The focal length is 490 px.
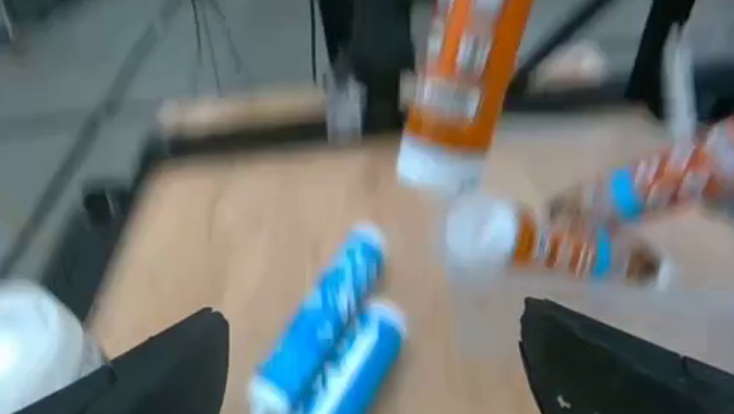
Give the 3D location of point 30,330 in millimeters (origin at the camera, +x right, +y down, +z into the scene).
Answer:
(-191, 70, 256)

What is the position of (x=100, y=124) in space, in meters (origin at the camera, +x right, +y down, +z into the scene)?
(-1.450, -0.451, 2.543)

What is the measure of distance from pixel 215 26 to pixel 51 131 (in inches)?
51.26

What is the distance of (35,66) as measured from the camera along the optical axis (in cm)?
318.1

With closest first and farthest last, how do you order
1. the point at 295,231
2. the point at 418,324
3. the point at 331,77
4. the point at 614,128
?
the point at 418,324 < the point at 295,231 < the point at 614,128 < the point at 331,77

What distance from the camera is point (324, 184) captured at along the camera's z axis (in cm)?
66.2

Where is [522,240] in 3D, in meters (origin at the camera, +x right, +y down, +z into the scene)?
(0.108, 0.023, 0.348)

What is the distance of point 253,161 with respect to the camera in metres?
0.72

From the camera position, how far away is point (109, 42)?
10.957ft

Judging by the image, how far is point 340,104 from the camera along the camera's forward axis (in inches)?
29.80

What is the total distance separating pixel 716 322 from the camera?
1.519ft

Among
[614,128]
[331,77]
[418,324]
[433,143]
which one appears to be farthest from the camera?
[331,77]

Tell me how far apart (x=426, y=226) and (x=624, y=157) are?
274mm

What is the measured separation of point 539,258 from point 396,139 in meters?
0.40

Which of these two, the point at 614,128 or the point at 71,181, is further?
the point at 71,181

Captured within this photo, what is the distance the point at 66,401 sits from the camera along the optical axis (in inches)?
2.35

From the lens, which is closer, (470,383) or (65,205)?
(470,383)

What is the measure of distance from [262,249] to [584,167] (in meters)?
0.41

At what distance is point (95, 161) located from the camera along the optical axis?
7.529ft

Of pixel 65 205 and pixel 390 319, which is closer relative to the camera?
pixel 390 319

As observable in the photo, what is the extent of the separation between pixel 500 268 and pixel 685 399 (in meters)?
0.30

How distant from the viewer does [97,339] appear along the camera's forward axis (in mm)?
504

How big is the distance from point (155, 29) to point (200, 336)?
12.752 feet
